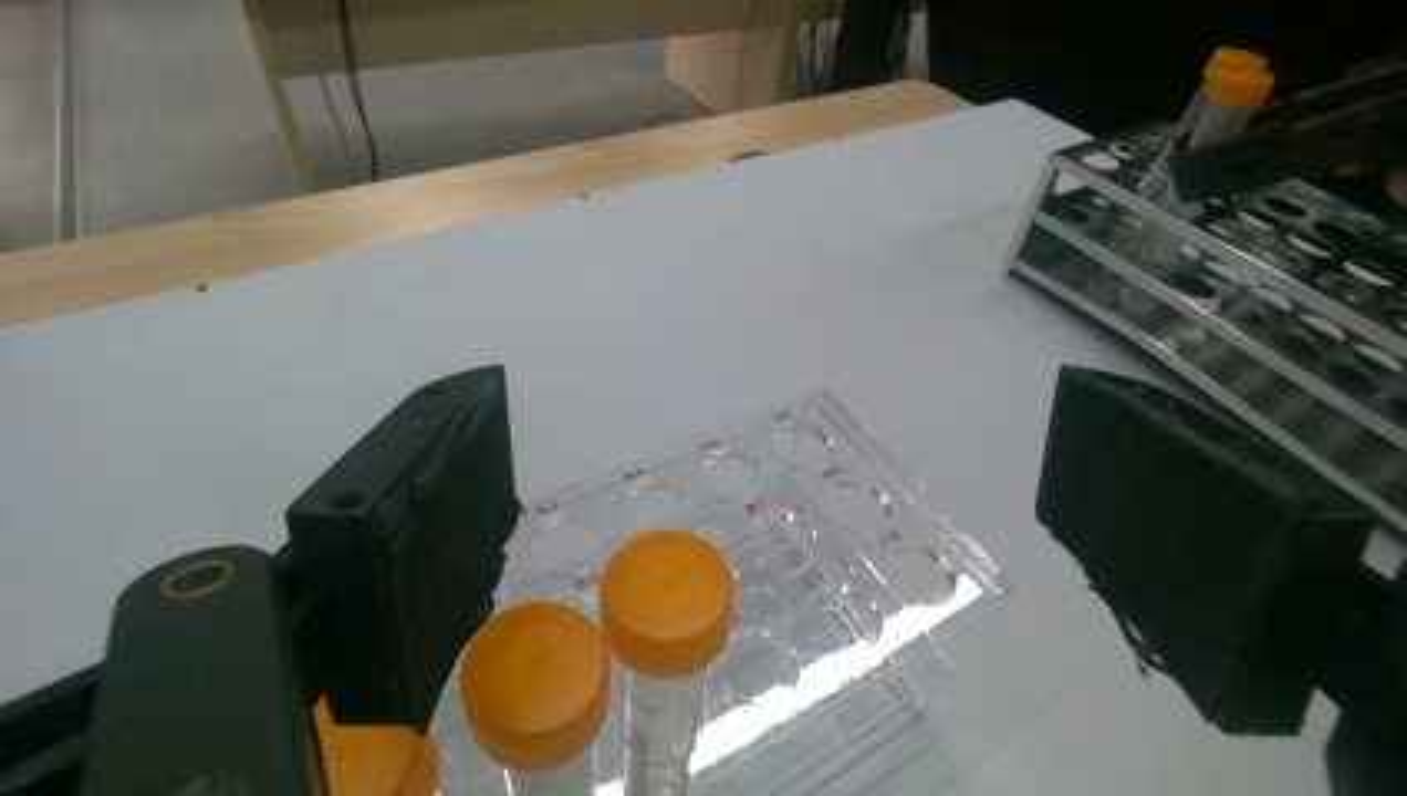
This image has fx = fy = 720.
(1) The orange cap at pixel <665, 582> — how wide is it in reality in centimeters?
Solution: 1.9 centimetres
